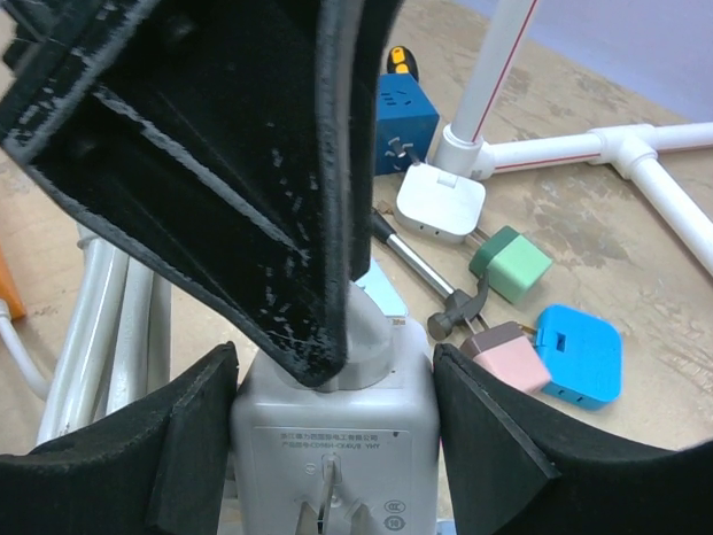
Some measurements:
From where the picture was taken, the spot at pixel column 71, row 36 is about 8.1 cm away.
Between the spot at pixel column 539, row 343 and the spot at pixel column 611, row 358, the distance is 4.8 cm.
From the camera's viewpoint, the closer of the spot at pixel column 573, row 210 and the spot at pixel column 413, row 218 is the spot at pixel column 413, row 218.
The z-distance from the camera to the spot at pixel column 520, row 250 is 36.5 cm.
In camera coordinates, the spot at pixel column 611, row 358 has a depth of 33.3 cm.
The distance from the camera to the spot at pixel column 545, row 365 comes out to 32.1 cm.
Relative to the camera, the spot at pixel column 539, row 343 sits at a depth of 33.5 cm.
